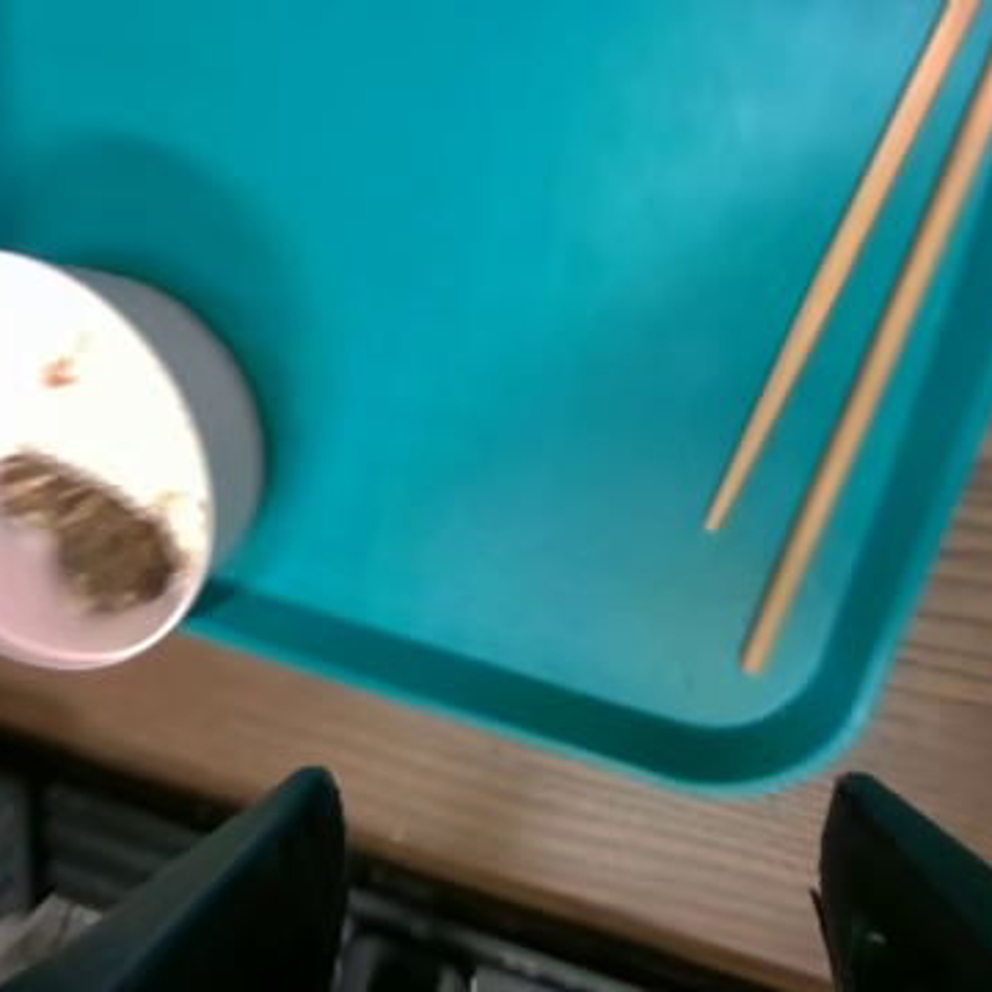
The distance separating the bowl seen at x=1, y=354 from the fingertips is 257 mm.
